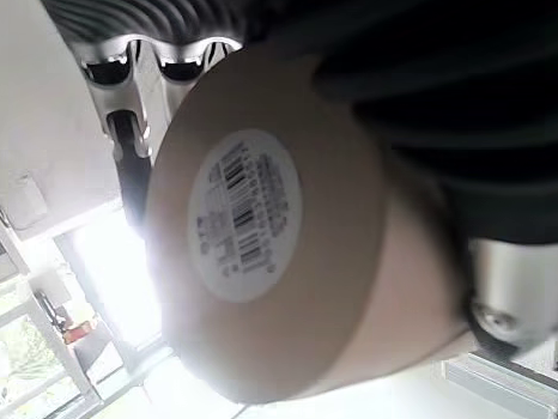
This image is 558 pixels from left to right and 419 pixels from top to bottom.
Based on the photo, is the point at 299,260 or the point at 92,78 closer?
the point at 299,260

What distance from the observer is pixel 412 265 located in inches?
2.73

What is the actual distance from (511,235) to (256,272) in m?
0.046

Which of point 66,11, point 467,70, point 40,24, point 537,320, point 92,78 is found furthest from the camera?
point 40,24

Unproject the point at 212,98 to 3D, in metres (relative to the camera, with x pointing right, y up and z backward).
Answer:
(-0.017, 0.027, -0.093)

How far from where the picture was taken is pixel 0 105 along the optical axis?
174.4 centimetres

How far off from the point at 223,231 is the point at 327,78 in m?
0.041

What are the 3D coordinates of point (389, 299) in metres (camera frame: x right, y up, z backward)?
(0.020, -0.016, -0.069)

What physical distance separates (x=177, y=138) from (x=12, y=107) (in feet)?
7.121

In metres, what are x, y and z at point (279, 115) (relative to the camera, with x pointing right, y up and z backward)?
(0.000, 0.020, -0.079)

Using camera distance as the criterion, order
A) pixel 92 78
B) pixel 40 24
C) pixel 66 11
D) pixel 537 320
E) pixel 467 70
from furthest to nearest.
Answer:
pixel 40 24
pixel 92 78
pixel 66 11
pixel 537 320
pixel 467 70

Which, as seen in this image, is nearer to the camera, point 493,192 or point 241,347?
point 493,192

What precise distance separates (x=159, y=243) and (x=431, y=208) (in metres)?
0.069

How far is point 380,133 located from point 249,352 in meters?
0.051

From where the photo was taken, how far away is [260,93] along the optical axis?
0.269 ft

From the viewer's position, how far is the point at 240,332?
0.263 ft

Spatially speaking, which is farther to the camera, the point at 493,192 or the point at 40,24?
the point at 40,24

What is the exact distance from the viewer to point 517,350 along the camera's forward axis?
0.082m

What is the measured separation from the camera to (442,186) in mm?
66

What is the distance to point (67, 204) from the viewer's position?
199.2 centimetres

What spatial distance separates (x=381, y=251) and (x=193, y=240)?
0.048 m

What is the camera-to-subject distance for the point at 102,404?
72.10 inches

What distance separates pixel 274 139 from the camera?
0.080m
